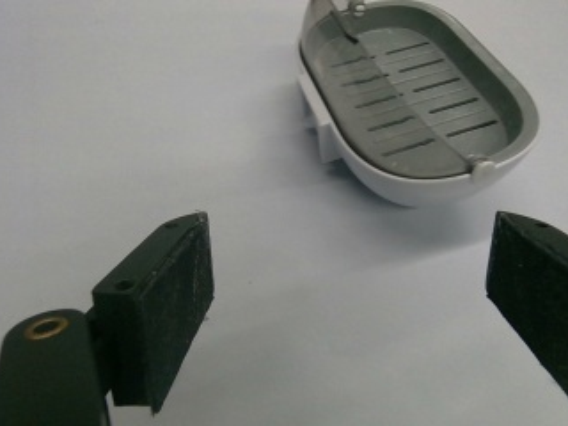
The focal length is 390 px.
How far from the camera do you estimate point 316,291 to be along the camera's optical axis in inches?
6.11

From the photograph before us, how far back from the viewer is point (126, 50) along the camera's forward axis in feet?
0.773

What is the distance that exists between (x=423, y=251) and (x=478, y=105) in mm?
74

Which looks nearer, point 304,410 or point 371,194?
point 304,410

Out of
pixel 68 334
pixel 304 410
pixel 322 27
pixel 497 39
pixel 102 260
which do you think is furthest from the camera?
pixel 497 39

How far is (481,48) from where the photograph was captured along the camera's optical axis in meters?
0.181

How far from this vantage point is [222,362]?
0.446ft

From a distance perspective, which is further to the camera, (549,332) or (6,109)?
(6,109)

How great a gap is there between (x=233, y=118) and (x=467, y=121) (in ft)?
0.390

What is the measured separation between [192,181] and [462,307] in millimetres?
132

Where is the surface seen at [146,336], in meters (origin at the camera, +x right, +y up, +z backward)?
(-0.024, -0.021, -0.068)

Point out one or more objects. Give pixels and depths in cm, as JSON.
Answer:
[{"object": "soap dish", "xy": [418, 98], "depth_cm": 18.4}]

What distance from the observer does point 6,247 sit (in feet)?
0.503

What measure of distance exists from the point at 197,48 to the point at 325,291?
177 mm

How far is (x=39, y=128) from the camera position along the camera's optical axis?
191mm

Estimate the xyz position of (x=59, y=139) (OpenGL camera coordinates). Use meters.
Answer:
(-0.106, 0.035, -0.189)

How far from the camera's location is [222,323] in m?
0.144

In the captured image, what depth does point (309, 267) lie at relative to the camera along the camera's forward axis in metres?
0.162
